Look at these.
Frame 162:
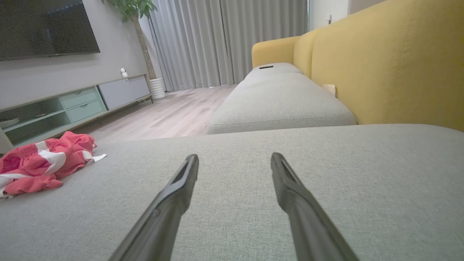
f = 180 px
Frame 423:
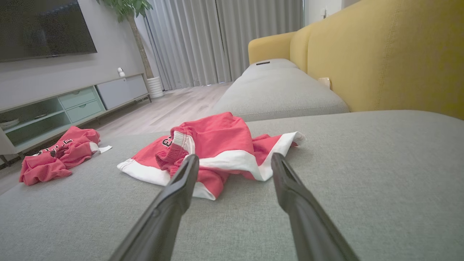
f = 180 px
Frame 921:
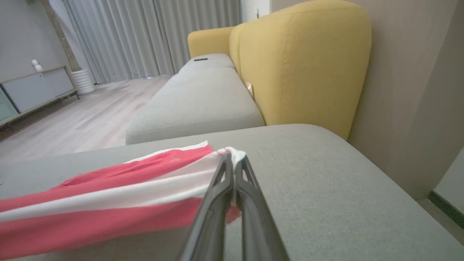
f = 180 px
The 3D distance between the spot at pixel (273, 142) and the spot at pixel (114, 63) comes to 4.203 meters.
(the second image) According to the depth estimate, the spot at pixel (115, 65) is 2.889 meters from the camera.
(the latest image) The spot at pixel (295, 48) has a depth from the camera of 0.518 meters.
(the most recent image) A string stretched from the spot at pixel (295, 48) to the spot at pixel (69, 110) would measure 2.934 meters.
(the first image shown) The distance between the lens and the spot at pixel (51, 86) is 1.960 meters.
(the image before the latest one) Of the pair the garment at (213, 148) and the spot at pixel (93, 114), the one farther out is the spot at pixel (93, 114).
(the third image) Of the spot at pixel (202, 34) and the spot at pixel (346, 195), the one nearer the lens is the spot at pixel (346, 195).
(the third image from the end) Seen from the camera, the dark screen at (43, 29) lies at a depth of 1.779 meters.
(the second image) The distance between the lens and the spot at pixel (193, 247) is 0.195 meters.
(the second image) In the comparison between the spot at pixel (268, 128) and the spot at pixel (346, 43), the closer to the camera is the spot at pixel (268, 128).
